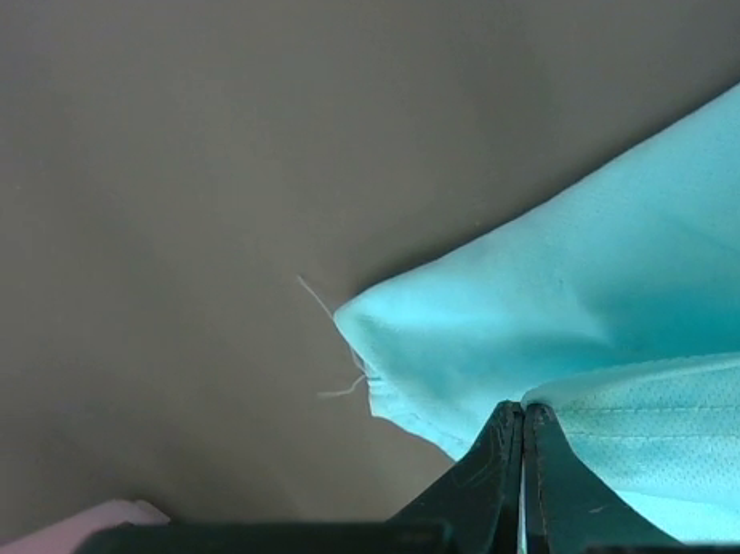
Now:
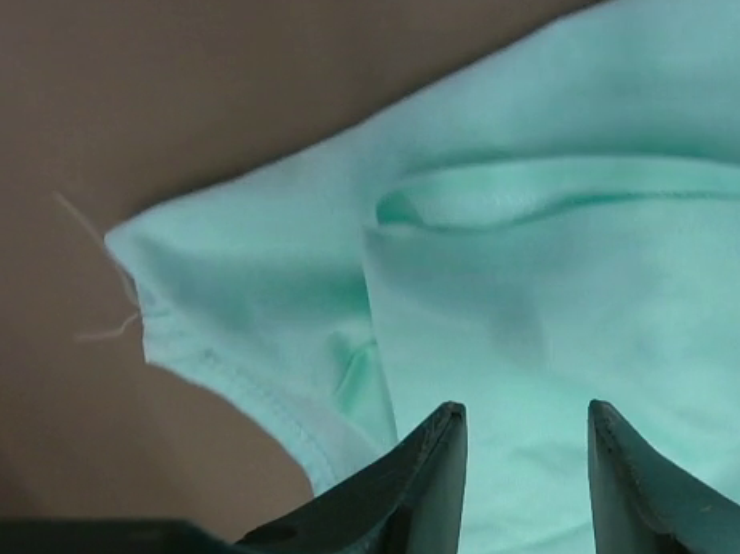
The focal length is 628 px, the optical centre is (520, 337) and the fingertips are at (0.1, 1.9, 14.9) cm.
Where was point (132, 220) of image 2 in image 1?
[354, 300]
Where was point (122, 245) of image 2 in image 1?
[346, 322]
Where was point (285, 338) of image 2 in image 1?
[480, 404]
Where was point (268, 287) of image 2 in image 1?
[467, 356]
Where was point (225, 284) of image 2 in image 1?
[430, 354]
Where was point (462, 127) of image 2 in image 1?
[648, 202]
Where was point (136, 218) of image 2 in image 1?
[357, 298]
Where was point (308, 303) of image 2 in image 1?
[502, 371]
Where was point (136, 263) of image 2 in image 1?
[357, 338]
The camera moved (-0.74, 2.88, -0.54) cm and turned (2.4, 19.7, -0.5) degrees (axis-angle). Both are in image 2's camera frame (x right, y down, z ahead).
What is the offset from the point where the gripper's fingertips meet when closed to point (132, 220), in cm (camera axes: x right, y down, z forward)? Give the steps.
Match in image 1: (354, 300)
Lens distortion: small
Corrected for the turn = (354, 300) rotated by (-2.4, -19.7, 0.5) degrees = (89, 320)
Parallax in y = 320 − 220 = 100 px
Pixels from centre = 320 − 337 = -17 px
Depth = (focal length × move down − pixels from centre × move ahead) / parallax = (628 × 2.88 − (-17) × (-0.54)) / 100 = (1808.64 − 9.18) / 100 = 1799.46 / 100 = 18.0 cm
Right of the camera ≈ -11.3 cm
Down from the camera ≈ -3.4 cm
Offset = (right, down, depth) − fingertips = (-11.3, -3.4, 18.0) − (0.1, 1.9, 14.9) = (-11.4, -5.3, 3.1) cm
Between the fingers? no
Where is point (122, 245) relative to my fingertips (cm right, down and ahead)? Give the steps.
Match in image 1: (346, 322)
Lens distortion: small
Corrected for the turn = (346, 322) rotated by (-2.4, -19.7, 0.5) degrees = (77, 345)
Parallax in y = 345 − 245 = 100 px
Pixels from centre = 345 − 337 = 8 px
Depth = (focal length × move down − pixels from centre × move ahead) / parallax = (628 × 2.88 − 8 × (-0.54)) / 100 = (1808.64 − (-4.32)) / 100 = 1812.96 / 100 = 18.1 cm
Right of the camera = (x − centre x) × depth / focal length = (122 − 520) × 18.1 / 628 = -11.5 cm
Down from the camera = (y − centre y) × depth / focal length = (245 − 337) × 18.1 / 628 = -2.7 cm
Offset = (right, down, depth) − fingertips = (-11.5, -2.7, 18.1) − (0.1, 1.9, 14.9) = (-11.6, -4.6, 3.2) cm
Between the fingers? no
